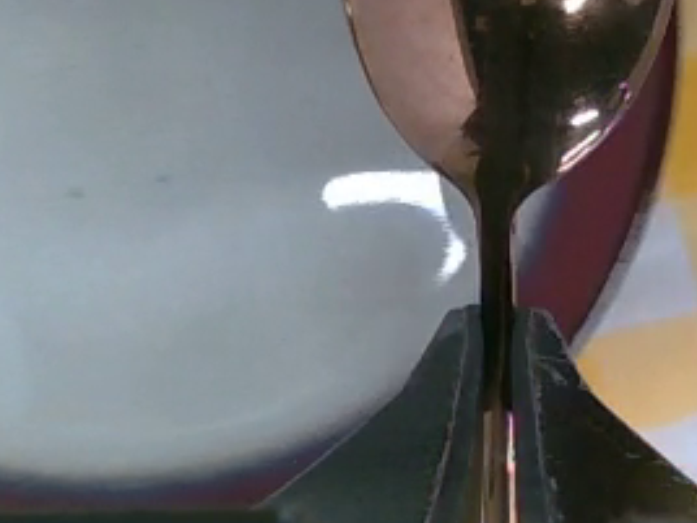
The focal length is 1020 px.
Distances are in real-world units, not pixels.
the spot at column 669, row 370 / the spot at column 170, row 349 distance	10 centimeters.
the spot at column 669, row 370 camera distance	21 centimeters.
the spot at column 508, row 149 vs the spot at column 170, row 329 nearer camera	The spot at column 508, row 149.
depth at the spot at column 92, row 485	22 centimeters.
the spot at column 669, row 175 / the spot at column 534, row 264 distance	3 centimeters.
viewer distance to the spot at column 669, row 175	19 centimeters.
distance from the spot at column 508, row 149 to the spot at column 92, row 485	13 centimeters.
